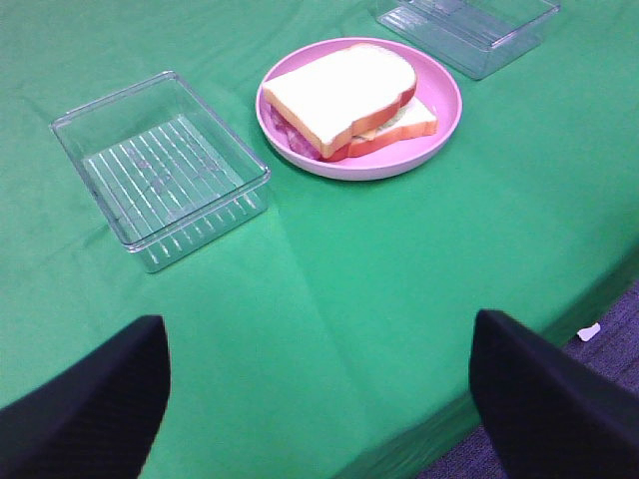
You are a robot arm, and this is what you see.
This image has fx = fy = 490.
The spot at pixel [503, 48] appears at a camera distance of 561 millimeters.
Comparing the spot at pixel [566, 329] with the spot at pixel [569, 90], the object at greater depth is the spot at pixel [569, 90].
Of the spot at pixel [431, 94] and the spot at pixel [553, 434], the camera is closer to the spot at pixel [553, 434].
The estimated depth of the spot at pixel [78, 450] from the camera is 78 millimeters.
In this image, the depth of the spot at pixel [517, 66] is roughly 586 millimeters.
